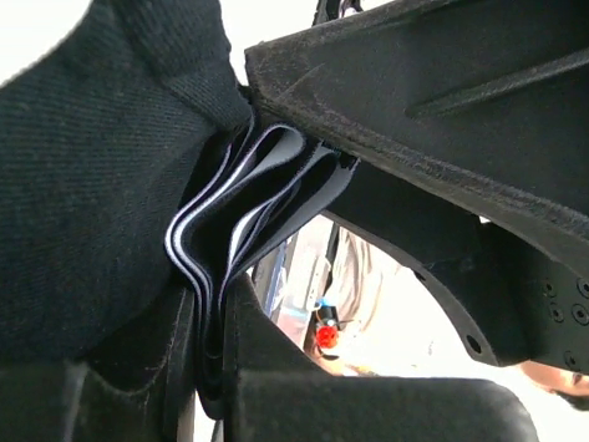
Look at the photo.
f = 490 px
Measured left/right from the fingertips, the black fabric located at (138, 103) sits 10 millimetres to the left.
